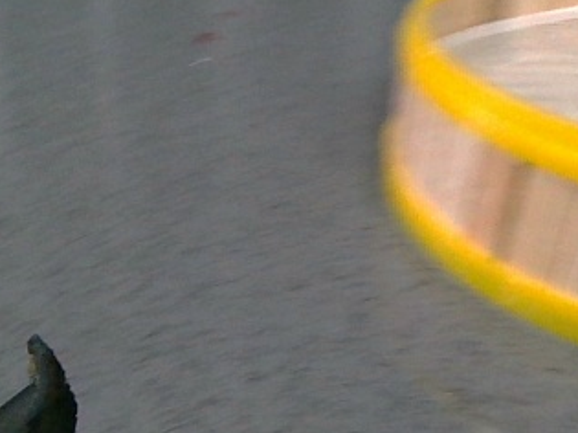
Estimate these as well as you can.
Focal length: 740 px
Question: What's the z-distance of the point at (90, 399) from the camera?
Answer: About 19.1 cm

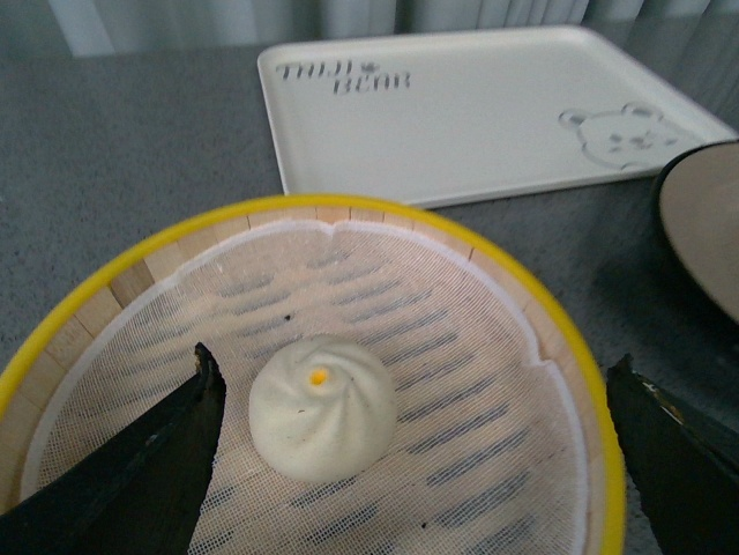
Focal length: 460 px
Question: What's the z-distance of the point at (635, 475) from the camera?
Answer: About 9.0 cm

